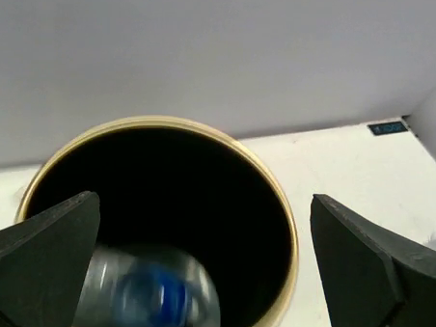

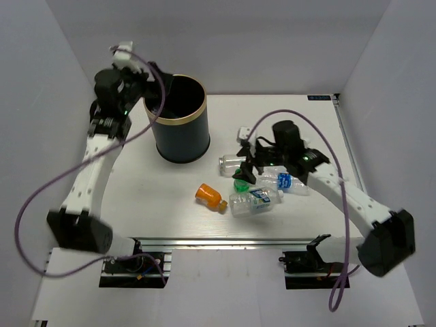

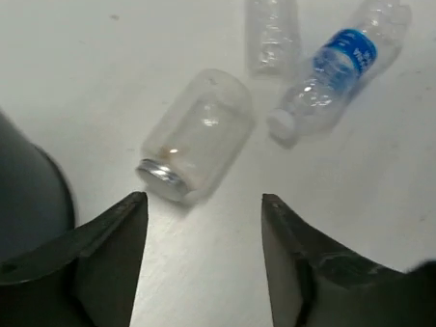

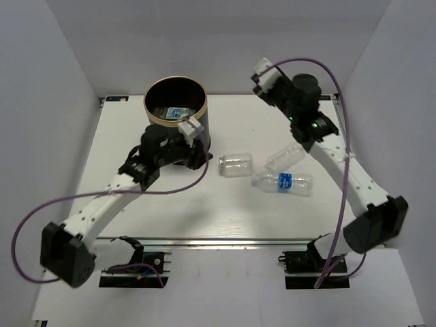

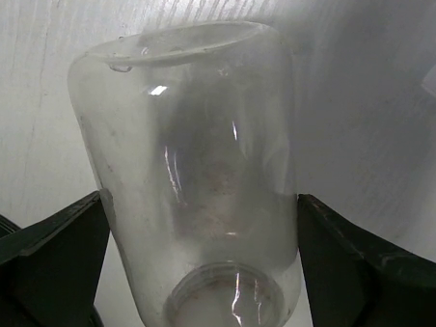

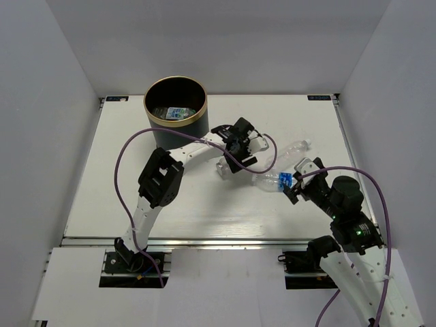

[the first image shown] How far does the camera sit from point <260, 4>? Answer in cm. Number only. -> 51.1
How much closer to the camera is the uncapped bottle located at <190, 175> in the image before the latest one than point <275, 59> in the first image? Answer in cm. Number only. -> 45.5
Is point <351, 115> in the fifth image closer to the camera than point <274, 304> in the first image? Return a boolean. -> True
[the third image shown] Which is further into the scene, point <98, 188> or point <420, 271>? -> point <98, 188>
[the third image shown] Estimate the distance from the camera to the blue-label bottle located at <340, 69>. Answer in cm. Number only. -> 42.3
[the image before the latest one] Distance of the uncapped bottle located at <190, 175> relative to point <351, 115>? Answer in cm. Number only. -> 7.2
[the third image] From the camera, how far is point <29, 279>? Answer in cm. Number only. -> 6.5
